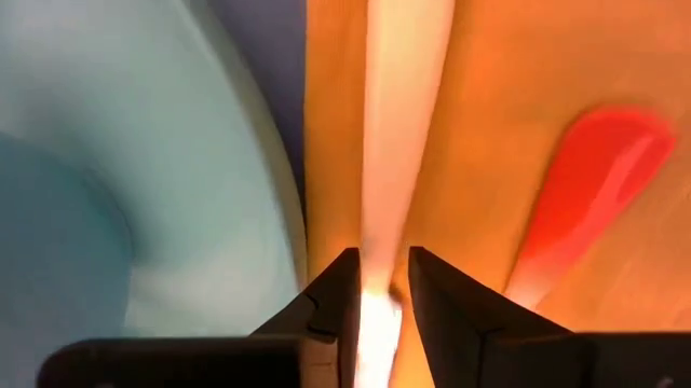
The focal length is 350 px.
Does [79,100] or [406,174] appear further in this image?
[79,100]

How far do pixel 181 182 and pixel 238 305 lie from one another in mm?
62

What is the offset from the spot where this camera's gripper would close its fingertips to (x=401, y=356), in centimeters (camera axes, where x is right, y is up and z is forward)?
(1.0, -4.1, 2.2)

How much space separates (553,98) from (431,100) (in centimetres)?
2.7

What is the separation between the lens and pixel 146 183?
0.143 meters

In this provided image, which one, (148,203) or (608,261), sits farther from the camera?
(148,203)

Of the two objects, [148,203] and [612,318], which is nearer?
[612,318]

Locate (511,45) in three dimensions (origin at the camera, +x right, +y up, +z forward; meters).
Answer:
(0.037, 0.034, 0.078)

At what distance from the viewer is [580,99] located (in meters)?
0.077

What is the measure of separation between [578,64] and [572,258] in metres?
0.050

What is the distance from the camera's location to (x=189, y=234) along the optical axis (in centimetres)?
15.0

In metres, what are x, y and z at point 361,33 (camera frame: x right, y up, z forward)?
(0.003, 0.043, 0.092)

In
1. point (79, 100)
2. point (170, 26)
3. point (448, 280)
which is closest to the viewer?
point (448, 280)

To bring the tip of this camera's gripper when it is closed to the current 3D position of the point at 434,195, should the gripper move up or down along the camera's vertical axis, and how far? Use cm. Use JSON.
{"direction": "up", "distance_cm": 2.0}

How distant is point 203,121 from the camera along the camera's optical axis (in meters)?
0.122

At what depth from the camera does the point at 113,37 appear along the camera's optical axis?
4.58 inches

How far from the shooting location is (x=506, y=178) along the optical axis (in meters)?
0.092

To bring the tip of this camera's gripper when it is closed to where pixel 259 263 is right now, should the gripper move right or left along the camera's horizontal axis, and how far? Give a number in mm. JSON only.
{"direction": "left", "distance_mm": 47}

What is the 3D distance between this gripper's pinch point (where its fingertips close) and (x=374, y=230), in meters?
0.009

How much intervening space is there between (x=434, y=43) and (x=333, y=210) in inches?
2.34

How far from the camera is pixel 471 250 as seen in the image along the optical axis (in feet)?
0.344

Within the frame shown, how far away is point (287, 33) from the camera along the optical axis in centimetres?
10.3

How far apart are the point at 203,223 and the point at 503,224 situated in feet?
0.373

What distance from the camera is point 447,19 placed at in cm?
8.0

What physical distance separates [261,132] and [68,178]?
0.098 m

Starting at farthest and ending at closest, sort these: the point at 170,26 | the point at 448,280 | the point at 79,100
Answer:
the point at 79,100 > the point at 170,26 > the point at 448,280

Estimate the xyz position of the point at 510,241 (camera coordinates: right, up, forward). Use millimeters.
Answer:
(46, -13, 99)
